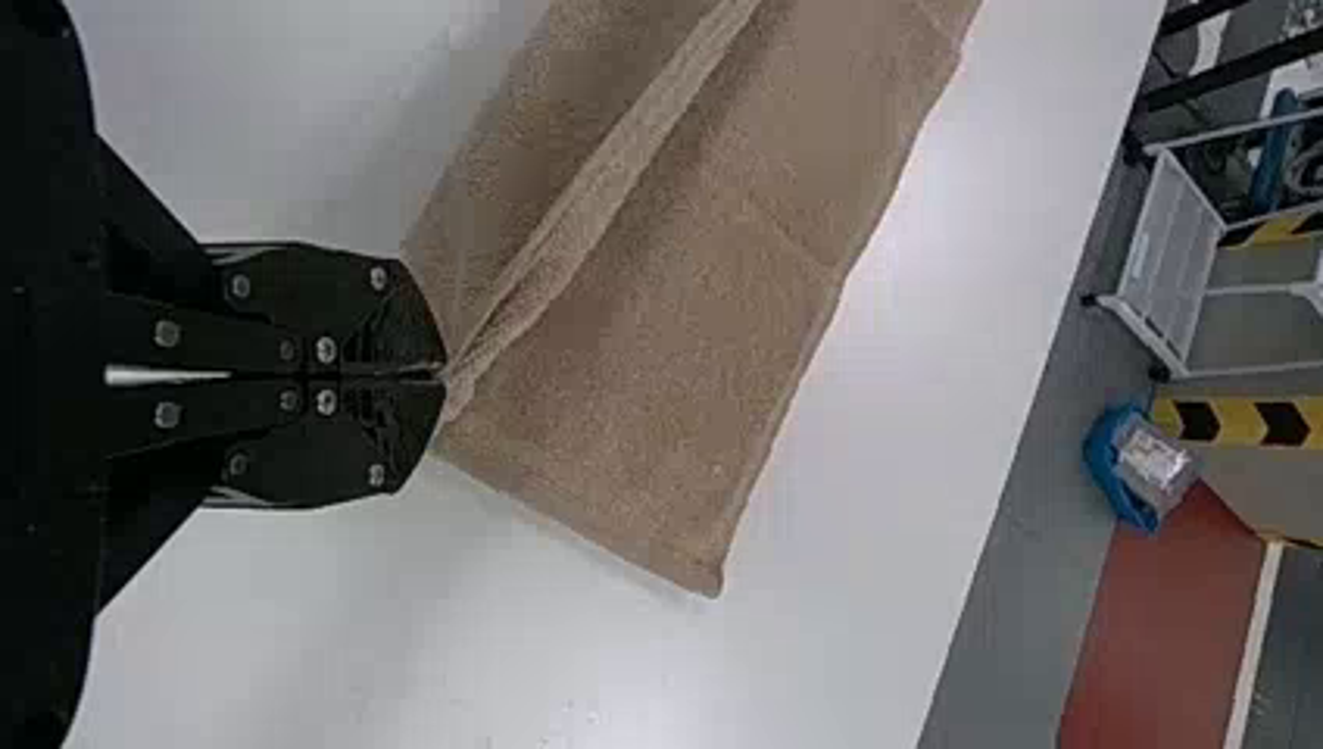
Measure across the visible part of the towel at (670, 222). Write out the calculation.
True size ≈ 21.4 cm
Endpoints: (472, 133), (837, 297)
Size in pixels = √((837 − 472)² + (297 − 133)²) = 400 px
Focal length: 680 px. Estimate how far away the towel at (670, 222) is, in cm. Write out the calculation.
Depth = focal length × true size ÷ size in pixels = 680 × 21.4 ÷ 400 = 36.4 cm
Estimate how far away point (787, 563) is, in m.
0.371
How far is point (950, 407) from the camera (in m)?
0.436
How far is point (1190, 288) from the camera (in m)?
1.972
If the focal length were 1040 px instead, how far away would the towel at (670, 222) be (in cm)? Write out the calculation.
Depth = focal length × true size ÷ size in pixels = 1040 × 21.4 ÷ 400 = 55.6 cm
